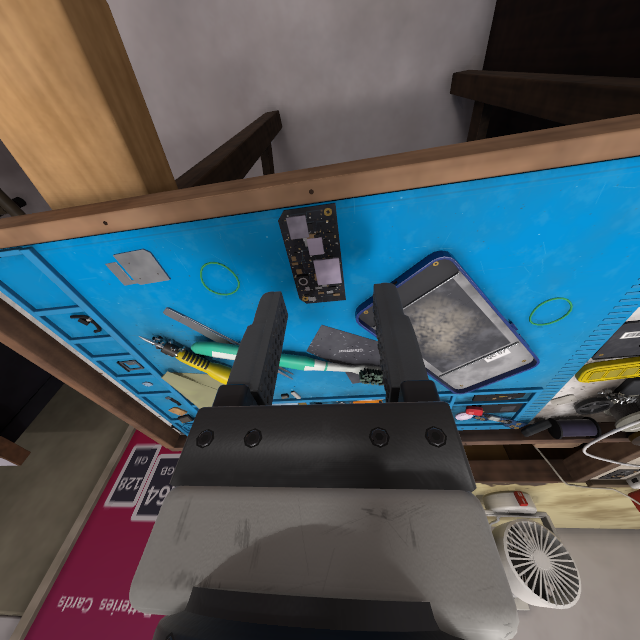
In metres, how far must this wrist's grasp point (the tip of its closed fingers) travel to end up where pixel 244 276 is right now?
0.07

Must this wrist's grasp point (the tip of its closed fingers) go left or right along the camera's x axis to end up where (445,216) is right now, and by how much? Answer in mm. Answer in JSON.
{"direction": "right", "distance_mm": 65}

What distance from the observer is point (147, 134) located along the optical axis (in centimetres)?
16.1

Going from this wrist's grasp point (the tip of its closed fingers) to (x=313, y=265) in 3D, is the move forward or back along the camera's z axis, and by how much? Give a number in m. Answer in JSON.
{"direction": "forward", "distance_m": 0.036}

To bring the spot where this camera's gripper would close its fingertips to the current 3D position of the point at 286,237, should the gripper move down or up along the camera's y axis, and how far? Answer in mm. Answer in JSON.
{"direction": "up", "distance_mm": 39}

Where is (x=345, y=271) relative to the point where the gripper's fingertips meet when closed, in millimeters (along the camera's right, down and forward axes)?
(13, -22, 39)

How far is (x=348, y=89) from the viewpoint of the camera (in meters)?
0.66

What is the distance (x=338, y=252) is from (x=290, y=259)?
3.0cm

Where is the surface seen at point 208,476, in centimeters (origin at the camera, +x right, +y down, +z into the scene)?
(-2.6, 3.7, 6.1)

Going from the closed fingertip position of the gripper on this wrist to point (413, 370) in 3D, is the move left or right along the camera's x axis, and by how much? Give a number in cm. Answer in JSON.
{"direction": "right", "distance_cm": 2.6}

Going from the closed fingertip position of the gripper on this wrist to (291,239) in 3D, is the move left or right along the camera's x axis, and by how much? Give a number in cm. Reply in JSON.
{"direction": "left", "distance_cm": 2.1}

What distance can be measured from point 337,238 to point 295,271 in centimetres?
3.5

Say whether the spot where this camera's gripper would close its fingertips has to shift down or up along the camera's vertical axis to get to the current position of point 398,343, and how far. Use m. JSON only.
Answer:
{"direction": "down", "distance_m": 0.018}

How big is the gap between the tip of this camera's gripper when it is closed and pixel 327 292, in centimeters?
5.0

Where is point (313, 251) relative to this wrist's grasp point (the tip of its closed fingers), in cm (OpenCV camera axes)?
(-0.8, -3.1, 2.7)

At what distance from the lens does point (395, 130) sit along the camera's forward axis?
717mm

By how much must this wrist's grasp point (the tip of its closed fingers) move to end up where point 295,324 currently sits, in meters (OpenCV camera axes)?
(-0.024, 0.014, 0.076)

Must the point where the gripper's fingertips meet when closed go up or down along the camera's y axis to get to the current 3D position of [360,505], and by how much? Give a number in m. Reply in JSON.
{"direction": "down", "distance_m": 0.048}

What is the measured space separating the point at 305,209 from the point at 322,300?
0.07 metres

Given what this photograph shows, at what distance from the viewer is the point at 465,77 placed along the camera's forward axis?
22.54 inches
